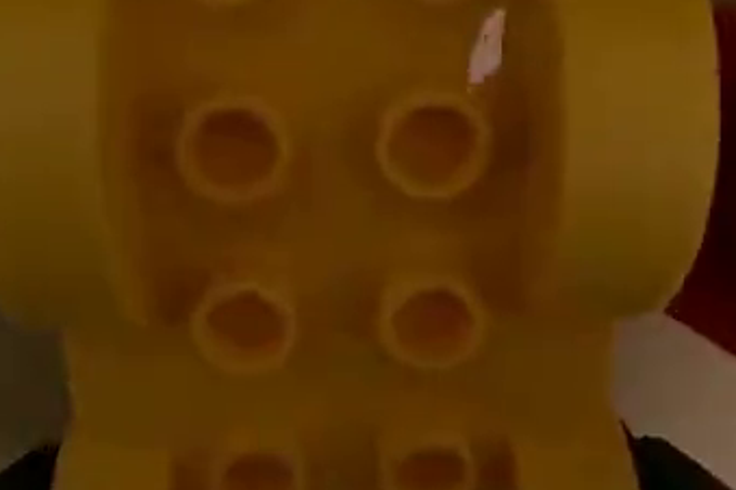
Shift the hand to face the yellow wheeled block at (x=335, y=129): how much over and up or down? Report lengths in inches.
Answer:
left by 0.1 in; up by 1.8 in
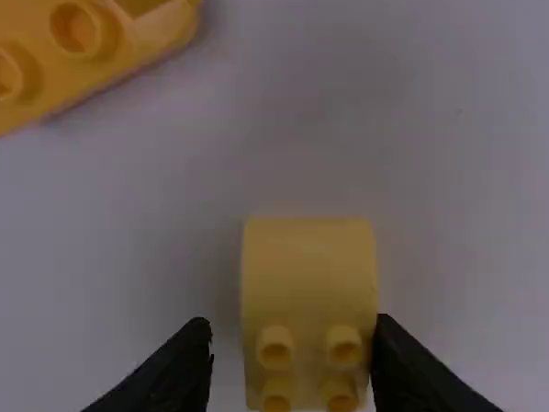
Shift the hand to face the yellow block at (x=309, y=287): how much over and up or down? Report lengths in inches.
Answer:
right by 0.1 in; up by 0.9 in
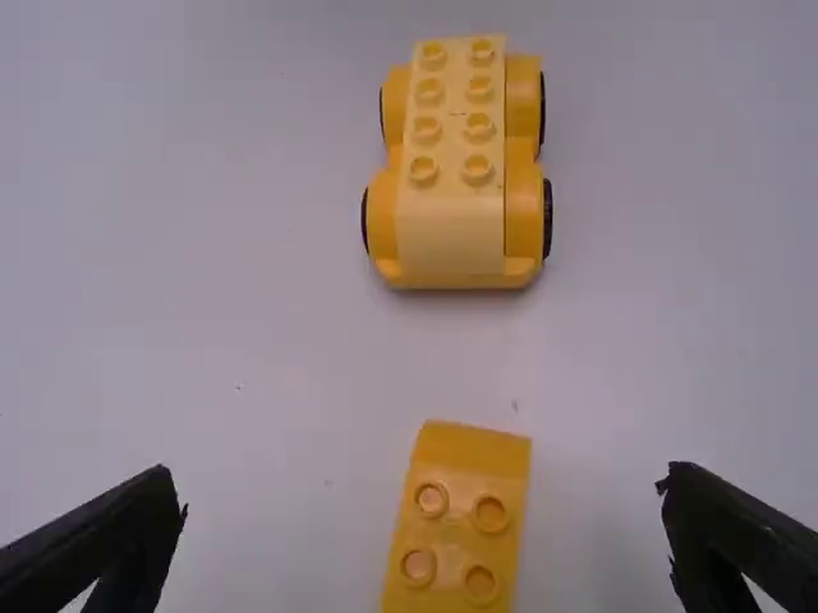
Shift the hand to face the dark wheel at (x=546, y=184): how much over and up or down? Report lengths in inches.
Answer:
right by 1.5 in; up by 1.6 in
